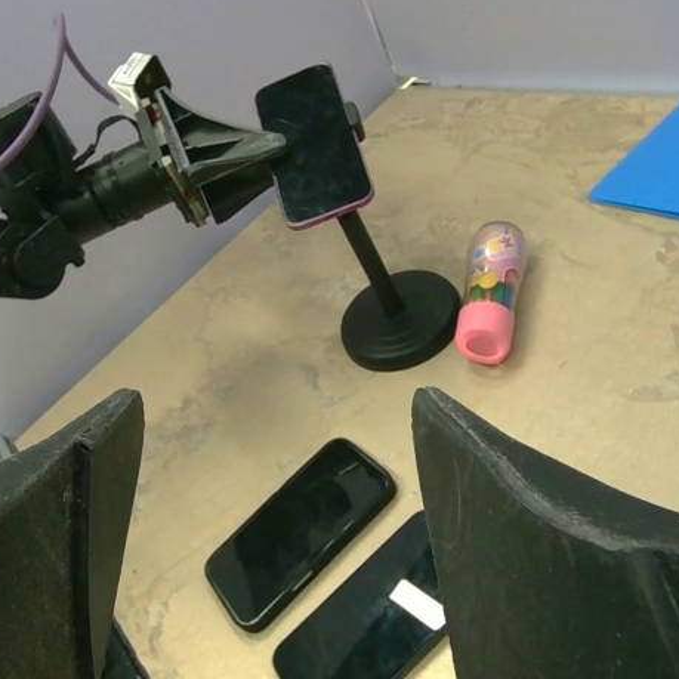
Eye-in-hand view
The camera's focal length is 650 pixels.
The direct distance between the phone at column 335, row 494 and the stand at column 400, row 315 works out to 6.9 in.
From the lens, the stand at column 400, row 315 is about 22.4 in away.
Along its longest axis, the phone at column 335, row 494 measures 5.9 in.
